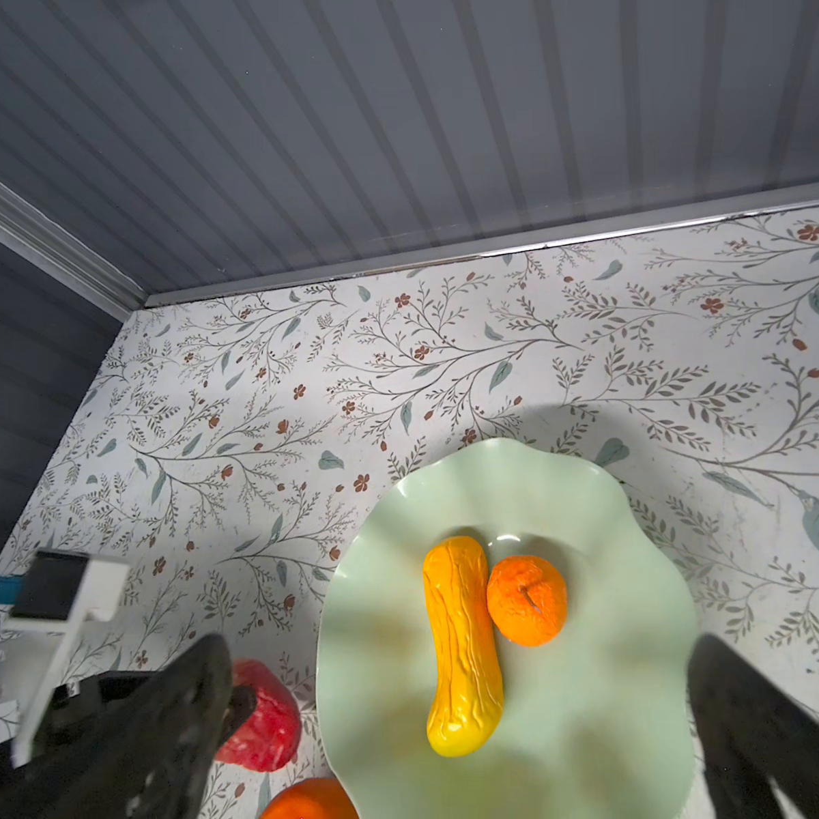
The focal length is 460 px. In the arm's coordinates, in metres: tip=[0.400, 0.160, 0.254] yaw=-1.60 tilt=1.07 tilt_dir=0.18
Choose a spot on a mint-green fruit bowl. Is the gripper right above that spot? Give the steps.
Mint-green fruit bowl: pixel (587, 749)
Spot straight below the gripper: (593, 692)
Gap right in the image ~ -0.006 m
Gap up in the image ~ -0.025 m
Image right, in the arm's axes = (cos(yaw), sin(yaw)) = (cos(-1.60), sin(-1.60)) = (-0.029, -1.000)
Image up, in the arm's axes = (-sin(yaw), cos(yaw)) = (1.000, -0.029)
Move = gap right * image right + gap up * image up = -0.006 * (-0.029, -1.000) + (-0.025) * (1.000, -0.029) = (-0.025, 0.007) m
New position = tip + move = (0.400, 0.160) + (-0.025, 0.007) = (0.375, 0.167) m
Distance to move = sqrt((-0.025)**2 + 0.007**2) = 0.026 m
Lined up (within 0.02 m)? 0.026 >= 0.02, so no
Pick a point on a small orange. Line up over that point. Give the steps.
Small orange: pixel (527, 587)
Spot straight below the gripper: (593, 692)
Gap right in the image ~ -0.028 m
Gap up in the image ~ 0.052 m
Image right, in the arm's axes = (cos(yaw), sin(yaw)) = (cos(-1.60), sin(-1.60)) = (-0.029, -1.000)
Image up, in the arm's axes = (-sin(yaw), cos(yaw)) = (1.000, -0.029)
Move = gap right * image right + gap up * image up = -0.028 * (-0.029, -1.000) + 0.052 * (1.000, -0.029) = (0.053, 0.026) m
New position = tip + move = (0.400, 0.160) + (0.053, 0.026) = (0.453, 0.186) m
Distance to move = sqrt(0.053**2 + 0.026**2) = 0.059 m
Lined up before moving (within 0.02 m)? 0.059 >= 0.02, so no
